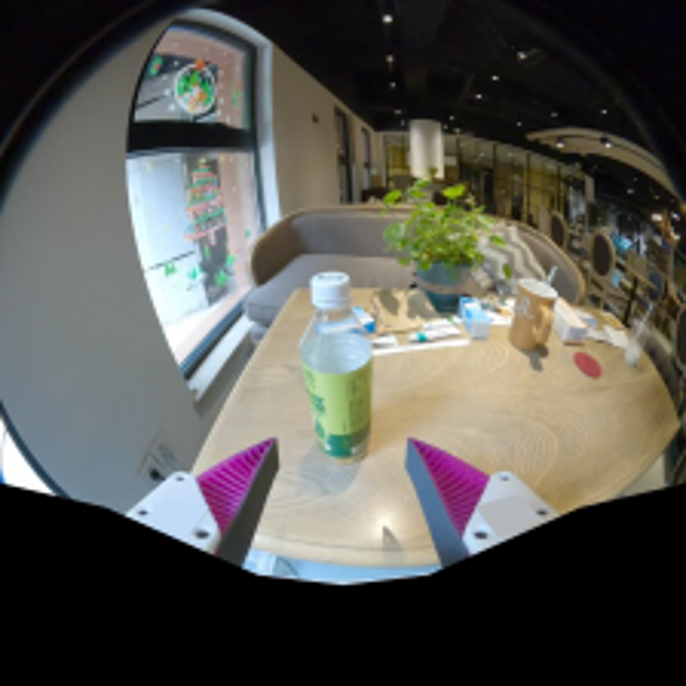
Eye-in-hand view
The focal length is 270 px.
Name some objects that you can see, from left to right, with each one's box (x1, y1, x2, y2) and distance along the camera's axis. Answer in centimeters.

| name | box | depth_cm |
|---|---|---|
| beige sofa | [245, 205, 585, 340] | 151.7 |
| plastic bottle | [300, 273, 374, 462] | 22.2 |
| blue white small box | [352, 306, 377, 334] | 52.5 |
| green potted plant | [383, 178, 505, 312] | 49.9 |
| white cylindrical lamp | [410, 119, 444, 178] | 398.3 |
| blue white small box | [459, 297, 490, 340] | 50.0 |
| brown paper cup | [508, 279, 557, 349] | 41.6 |
| white tissue box | [554, 297, 588, 343] | 44.1 |

